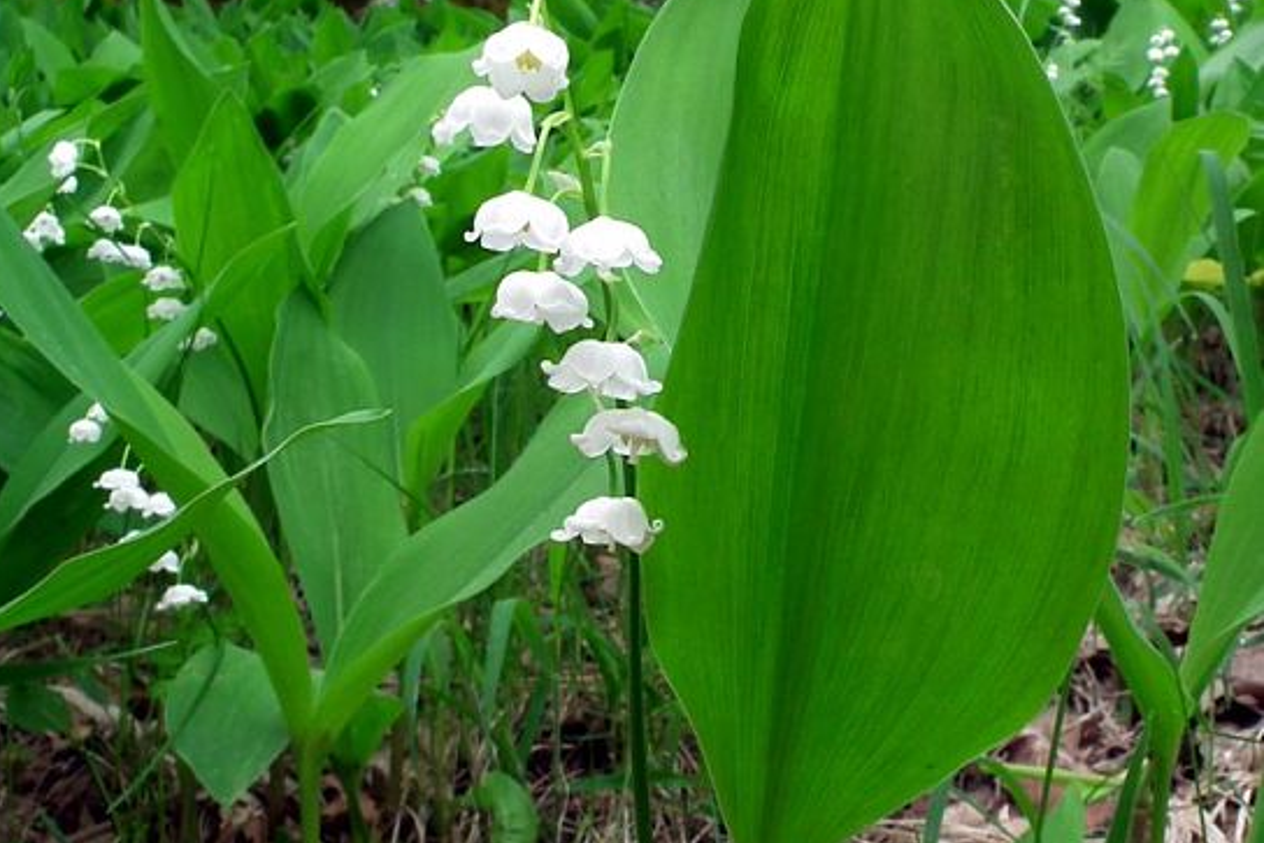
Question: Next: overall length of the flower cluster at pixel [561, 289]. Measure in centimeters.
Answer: 7.3

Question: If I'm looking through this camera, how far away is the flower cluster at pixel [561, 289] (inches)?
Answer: 13.3

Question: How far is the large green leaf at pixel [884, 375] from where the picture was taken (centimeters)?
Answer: 34.8

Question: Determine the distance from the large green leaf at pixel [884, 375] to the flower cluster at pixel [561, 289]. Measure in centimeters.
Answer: 4.7

